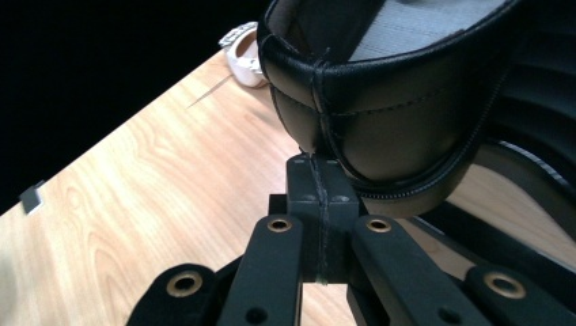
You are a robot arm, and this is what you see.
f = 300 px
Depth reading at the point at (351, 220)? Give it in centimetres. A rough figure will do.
8
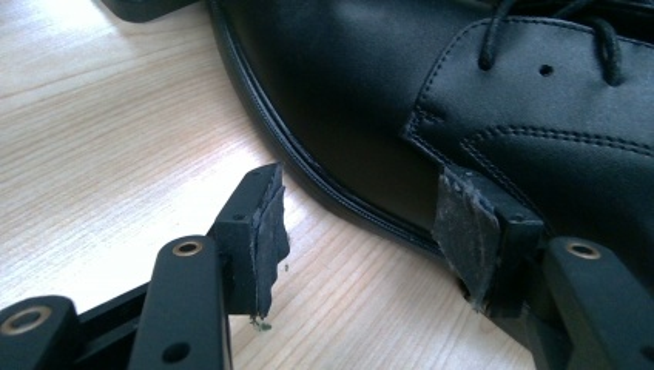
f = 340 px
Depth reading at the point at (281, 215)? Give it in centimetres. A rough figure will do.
10
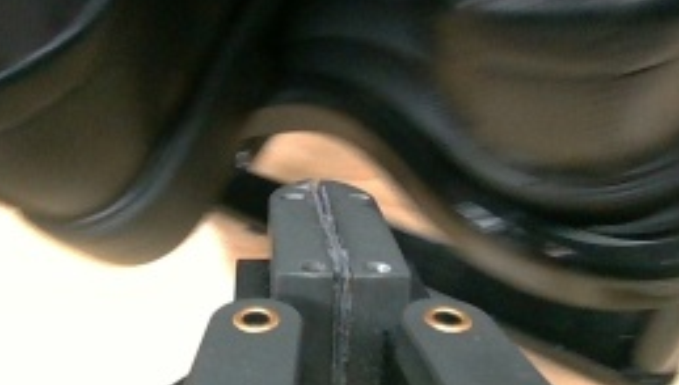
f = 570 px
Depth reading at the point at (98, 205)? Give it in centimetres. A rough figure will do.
17
